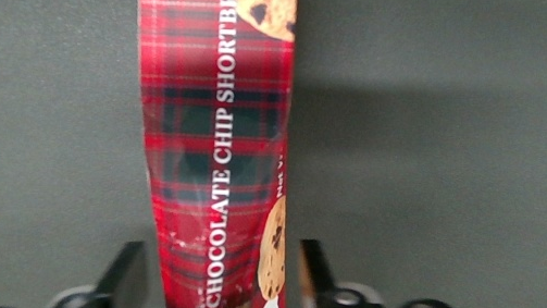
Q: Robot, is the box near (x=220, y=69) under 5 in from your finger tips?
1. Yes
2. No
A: 1
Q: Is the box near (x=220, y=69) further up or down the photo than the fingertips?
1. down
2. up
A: 2
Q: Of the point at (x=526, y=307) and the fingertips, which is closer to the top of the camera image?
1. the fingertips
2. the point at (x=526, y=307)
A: 1
